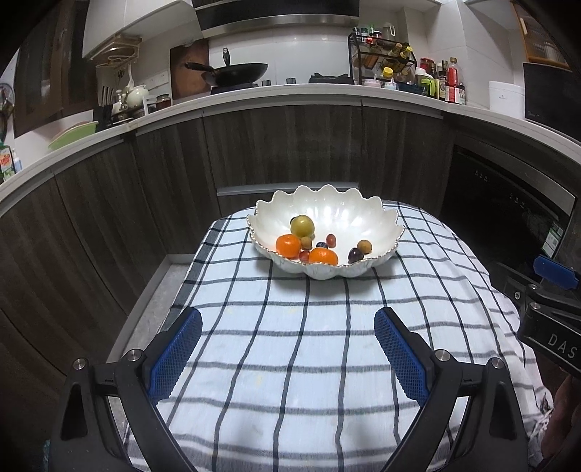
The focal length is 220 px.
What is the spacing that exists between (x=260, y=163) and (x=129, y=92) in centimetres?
106.0

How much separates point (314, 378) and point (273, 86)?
79.7 centimetres

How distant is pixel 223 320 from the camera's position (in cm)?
29.8

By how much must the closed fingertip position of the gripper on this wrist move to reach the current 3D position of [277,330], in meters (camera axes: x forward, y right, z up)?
(0.153, -0.012, -0.076)

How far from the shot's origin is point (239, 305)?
1.048 feet

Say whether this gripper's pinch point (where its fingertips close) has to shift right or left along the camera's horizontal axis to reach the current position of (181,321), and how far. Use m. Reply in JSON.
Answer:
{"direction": "left", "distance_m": 0.048}

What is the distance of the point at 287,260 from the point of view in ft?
1.00

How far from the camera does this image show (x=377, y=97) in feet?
1.97

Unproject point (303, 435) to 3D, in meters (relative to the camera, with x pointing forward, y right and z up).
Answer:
(0.166, 0.016, -0.190)

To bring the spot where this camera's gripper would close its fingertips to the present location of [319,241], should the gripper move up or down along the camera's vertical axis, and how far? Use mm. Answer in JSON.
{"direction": "up", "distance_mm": 46}

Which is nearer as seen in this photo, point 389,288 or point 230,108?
point 389,288

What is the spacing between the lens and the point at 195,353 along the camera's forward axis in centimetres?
25.2

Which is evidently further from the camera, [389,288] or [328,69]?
[328,69]

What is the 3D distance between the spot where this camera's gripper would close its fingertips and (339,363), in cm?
16.0

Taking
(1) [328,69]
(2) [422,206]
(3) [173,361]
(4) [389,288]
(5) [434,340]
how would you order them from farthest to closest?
(1) [328,69] → (2) [422,206] → (4) [389,288] → (5) [434,340] → (3) [173,361]

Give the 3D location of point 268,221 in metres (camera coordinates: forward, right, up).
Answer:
(0.448, -0.039, 0.052)

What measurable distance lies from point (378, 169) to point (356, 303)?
0.67 meters

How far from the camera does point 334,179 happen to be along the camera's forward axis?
830 mm

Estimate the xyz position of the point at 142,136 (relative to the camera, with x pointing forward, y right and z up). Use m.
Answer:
(0.725, -0.622, 0.476)

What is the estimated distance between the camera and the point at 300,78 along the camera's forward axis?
1.02 metres

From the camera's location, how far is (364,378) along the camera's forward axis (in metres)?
0.21

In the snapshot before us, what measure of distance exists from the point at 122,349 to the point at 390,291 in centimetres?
98.7

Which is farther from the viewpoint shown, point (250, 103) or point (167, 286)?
point (167, 286)

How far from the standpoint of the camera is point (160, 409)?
0.18m

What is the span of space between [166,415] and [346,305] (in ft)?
0.94

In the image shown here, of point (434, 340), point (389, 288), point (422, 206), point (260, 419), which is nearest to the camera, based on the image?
point (260, 419)

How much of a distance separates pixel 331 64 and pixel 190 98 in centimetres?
86.6
